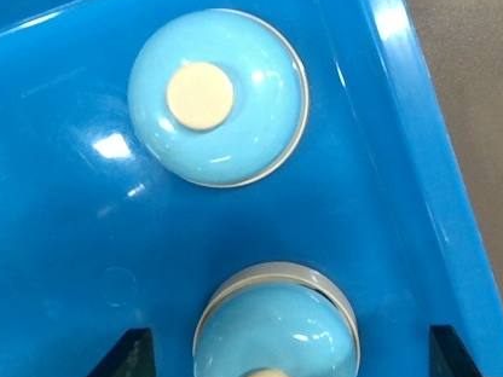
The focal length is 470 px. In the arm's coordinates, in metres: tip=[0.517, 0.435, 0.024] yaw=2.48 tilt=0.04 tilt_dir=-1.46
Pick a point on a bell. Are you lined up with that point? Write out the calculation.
Bell: at (277, 369)
Where the gripper would land: (291, 335)
Error right in the picture ≈ -0.003 m
Error up in the picture ≈ -0.005 m
Picture right, in the arm's axes = (cos(yaw), sin(yaw)) = (cos(2.48), sin(2.48)) = (-0.789, 0.614)
Picture up, in the arm's axes = (-sin(yaw), cos(yaw)) = (-0.614, -0.789)
Move = error right * picture right + error up * picture up = -0.003 * (-0.789, 0.614) + (-0.005) * (-0.614, -0.789) = (0.005, 0.002) m
Goal = tip + move = (0.517, 0.435) + (0.005, 0.002) = (0.522, 0.437) m
Length of the move = sqrt(0.005^2 + 0.002^2) = 0.005 m
Lined up (within 0.02 m)? 0.005 < 0.02, so yes
